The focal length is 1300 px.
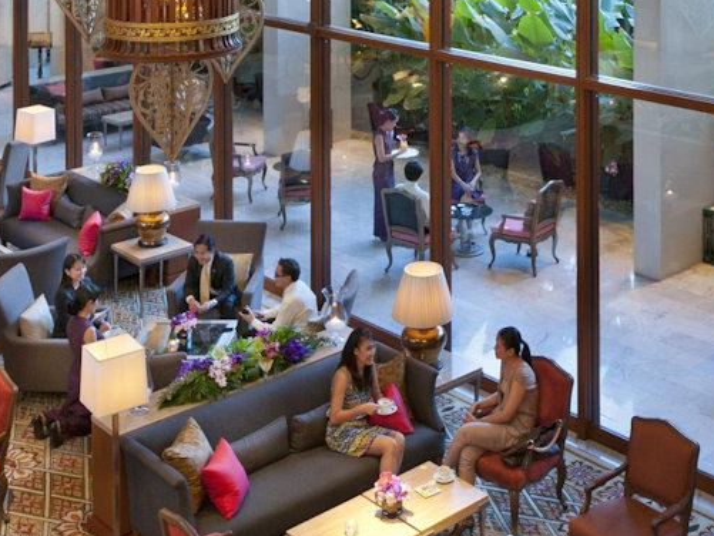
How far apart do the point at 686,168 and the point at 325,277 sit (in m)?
4.29

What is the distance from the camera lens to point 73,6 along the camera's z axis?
5.99 metres

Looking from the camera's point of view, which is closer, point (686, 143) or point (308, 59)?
point (686, 143)

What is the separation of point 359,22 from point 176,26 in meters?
6.68

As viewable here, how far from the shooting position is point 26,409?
34.4ft

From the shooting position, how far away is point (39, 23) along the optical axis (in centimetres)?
1612

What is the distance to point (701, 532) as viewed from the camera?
8.54 m

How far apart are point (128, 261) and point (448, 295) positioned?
4415 mm

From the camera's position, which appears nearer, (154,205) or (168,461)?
(168,461)

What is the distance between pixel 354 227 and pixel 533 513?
150 inches

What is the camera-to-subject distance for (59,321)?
10.7 metres

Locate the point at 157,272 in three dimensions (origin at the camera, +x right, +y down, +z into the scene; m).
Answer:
(-2.05, 0.05, 13.40)

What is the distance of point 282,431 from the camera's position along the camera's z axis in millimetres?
8731

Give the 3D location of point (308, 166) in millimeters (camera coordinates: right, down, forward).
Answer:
(-455, -957, 12237)

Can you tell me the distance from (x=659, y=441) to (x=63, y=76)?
33.3 feet

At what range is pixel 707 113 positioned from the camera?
28.0ft

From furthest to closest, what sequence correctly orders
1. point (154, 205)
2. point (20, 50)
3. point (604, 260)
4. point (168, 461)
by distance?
point (20, 50) → point (154, 205) → point (604, 260) → point (168, 461)

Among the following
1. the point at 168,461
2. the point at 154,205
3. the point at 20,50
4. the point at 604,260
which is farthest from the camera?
the point at 20,50

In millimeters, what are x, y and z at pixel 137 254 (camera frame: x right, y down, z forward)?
(-2045, -126, 12140)

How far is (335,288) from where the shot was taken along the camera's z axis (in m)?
12.1

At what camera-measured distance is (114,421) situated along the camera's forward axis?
26.1 feet

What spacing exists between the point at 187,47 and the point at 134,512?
4.23m
